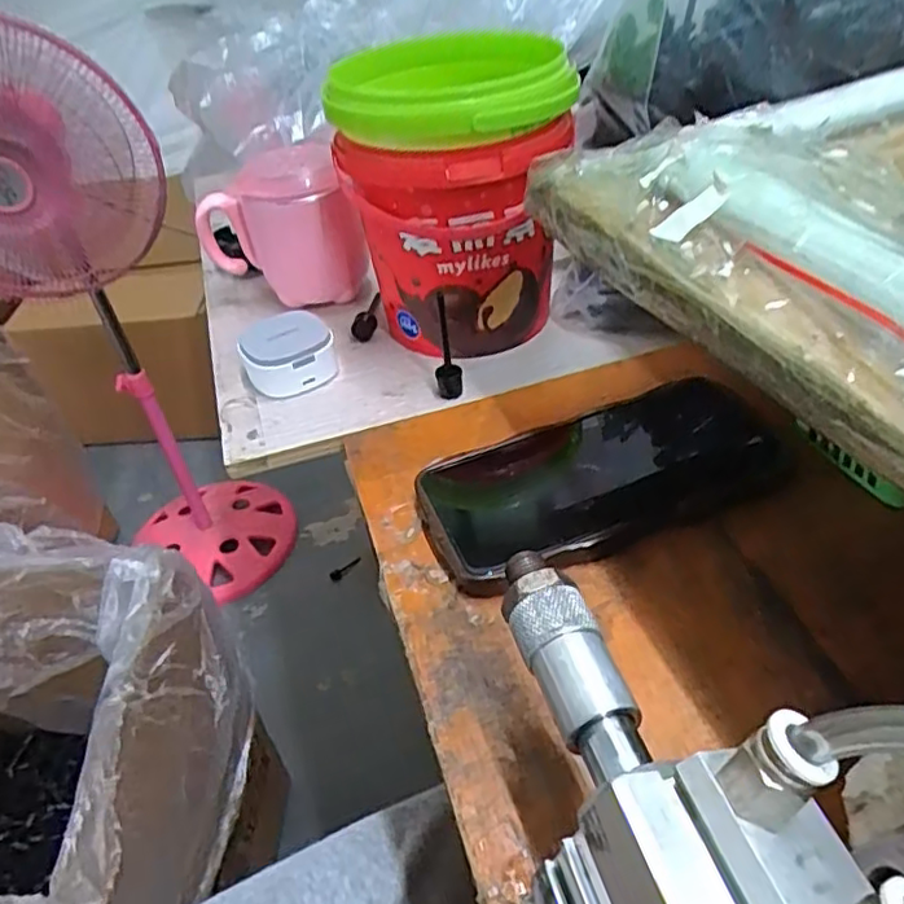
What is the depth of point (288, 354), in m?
0.43
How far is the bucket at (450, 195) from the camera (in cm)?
43.2
